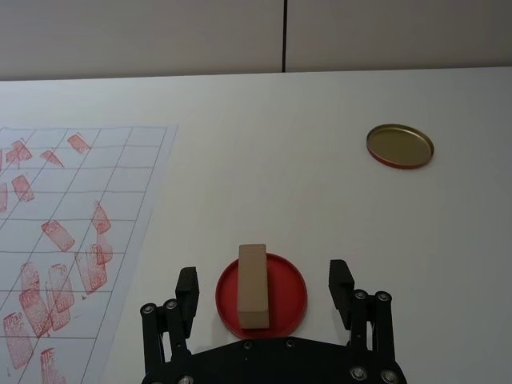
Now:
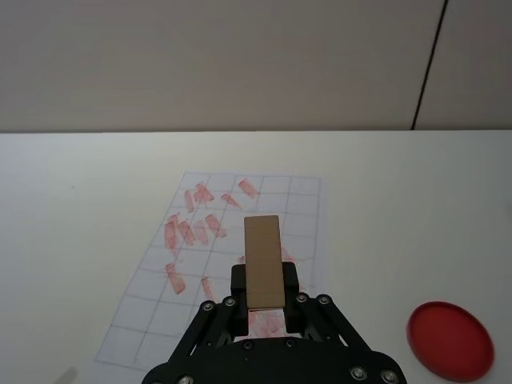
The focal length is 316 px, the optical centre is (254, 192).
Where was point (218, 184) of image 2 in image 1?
[42, 140]
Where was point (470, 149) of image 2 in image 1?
[336, 90]
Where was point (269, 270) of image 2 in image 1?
moved
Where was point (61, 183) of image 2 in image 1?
out of view
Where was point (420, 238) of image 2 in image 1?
[266, 184]
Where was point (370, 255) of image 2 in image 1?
[205, 208]
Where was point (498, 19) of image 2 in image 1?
out of view
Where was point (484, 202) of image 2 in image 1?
[342, 142]
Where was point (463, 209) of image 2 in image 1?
[319, 151]
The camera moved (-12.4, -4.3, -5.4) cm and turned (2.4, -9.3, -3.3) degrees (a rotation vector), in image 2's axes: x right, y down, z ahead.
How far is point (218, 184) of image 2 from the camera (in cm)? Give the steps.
Match in image 1: (42, 140)
Lens distortion: small
Without the rotation = (42, 140) rotated by (-2.4, 9.3, 3.3) degrees = (113, 148)
Shift in x = 113 - 218 = -105 px
Pixels from centre = 113 - 254 = -141 px
Depth = (focal length * move right - pixels from centre * move ahead) / shift = (316 * (-12.4) - (-141) * (-5.4)) / (-105) = (-3918.4 - 761.4) / (-105) = -4679.8 / (-105) = 44.6 cm
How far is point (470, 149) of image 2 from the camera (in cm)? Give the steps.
Match in image 1: (336, 90)
Lens distortion: small
Without the rotation = (336, 90) rotated by (-2.4, 9.3, 3.3) degrees = (398, 105)
Shift in x = 398 - 470 = -72 px
Pixels from centre = 398 - 254 = 144 px
Depth = (focal length * move right - pixels from centre * move ahead) / shift = (316 * (-12.4) - 144 * (-5.4)) / (-72) = (-3918.4 - (-777.6)) / (-72) = -3140.8 / (-72) = 43.6 cm
